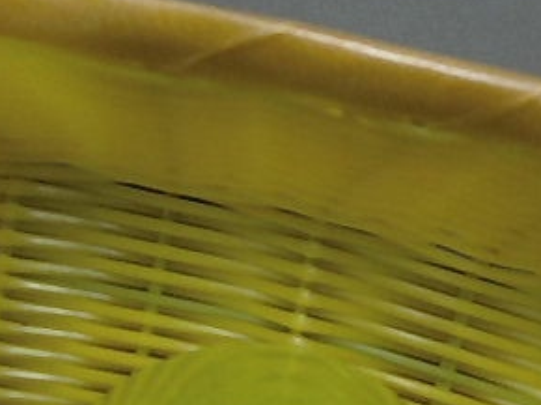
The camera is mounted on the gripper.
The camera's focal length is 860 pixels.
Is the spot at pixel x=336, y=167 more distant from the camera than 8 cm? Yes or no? Yes.
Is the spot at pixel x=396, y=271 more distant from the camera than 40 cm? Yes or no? No.
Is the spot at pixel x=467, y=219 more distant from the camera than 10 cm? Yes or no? Yes.
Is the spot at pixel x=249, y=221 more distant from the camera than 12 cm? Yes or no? Yes.
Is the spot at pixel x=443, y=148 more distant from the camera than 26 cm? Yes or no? No.
